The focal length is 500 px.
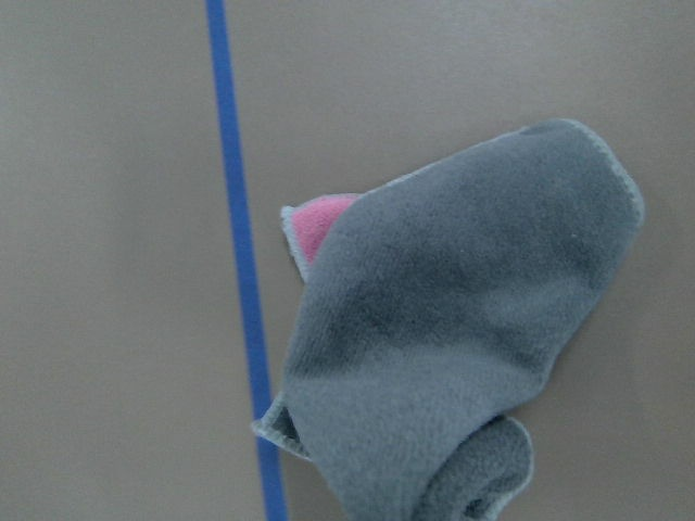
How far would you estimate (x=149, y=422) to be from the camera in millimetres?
240

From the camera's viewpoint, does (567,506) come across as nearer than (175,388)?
Yes

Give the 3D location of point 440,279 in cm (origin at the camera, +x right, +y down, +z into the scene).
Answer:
(3.8, 0.8, 20.7)

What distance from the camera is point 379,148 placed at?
0.242m

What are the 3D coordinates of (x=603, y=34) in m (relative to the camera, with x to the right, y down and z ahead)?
(0.121, -0.107, 0.238)

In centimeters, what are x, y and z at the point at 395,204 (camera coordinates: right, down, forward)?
(2.0, -2.3, 21.5)

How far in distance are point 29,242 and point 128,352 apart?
3.13 inches

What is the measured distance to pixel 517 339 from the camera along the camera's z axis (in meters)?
0.208

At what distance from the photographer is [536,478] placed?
0.711ft

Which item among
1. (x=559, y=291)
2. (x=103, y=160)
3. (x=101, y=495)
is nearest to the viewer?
(x=559, y=291)

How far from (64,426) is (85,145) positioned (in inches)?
5.57

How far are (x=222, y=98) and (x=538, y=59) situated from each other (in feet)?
0.513

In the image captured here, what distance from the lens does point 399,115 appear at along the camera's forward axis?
24.3cm

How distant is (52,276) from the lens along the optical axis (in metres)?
0.254

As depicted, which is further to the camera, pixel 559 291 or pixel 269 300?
pixel 269 300

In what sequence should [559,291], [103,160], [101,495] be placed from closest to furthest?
1. [559,291]
2. [101,495]
3. [103,160]

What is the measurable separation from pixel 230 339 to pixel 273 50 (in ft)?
0.480

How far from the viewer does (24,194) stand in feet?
0.858

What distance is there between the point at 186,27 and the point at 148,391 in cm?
18.6

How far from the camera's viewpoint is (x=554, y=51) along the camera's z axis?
240 mm

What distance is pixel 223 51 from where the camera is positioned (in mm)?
258

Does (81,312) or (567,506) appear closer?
(567,506)

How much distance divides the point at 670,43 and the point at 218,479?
29.2 cm
